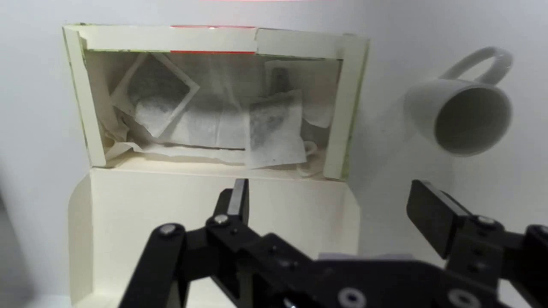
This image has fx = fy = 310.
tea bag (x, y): (275, 132)
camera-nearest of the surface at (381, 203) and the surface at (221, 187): surface at (221, 187)
